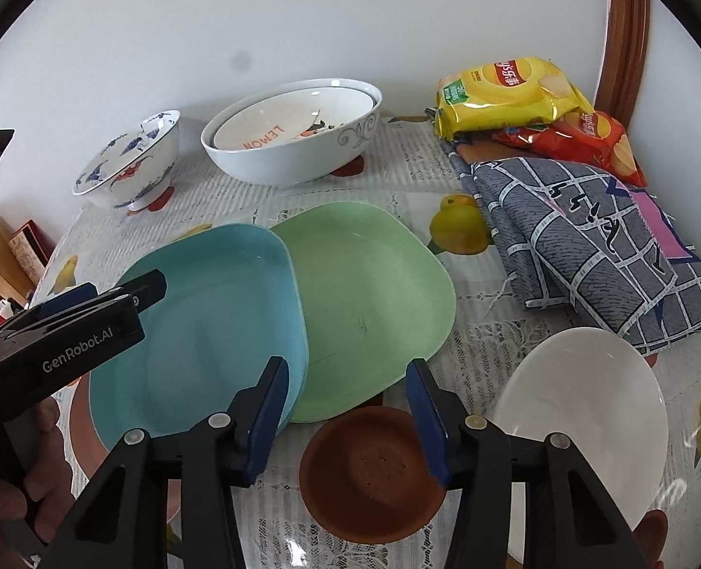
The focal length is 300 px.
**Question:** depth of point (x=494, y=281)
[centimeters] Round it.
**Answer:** 20

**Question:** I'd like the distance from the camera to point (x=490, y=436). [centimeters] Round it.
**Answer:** 7

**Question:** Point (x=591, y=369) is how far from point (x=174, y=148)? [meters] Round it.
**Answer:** 0.45

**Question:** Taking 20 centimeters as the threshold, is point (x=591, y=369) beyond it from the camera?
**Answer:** no

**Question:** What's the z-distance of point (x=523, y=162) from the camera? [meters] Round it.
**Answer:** 0.21

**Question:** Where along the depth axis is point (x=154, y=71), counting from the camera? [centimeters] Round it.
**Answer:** 28

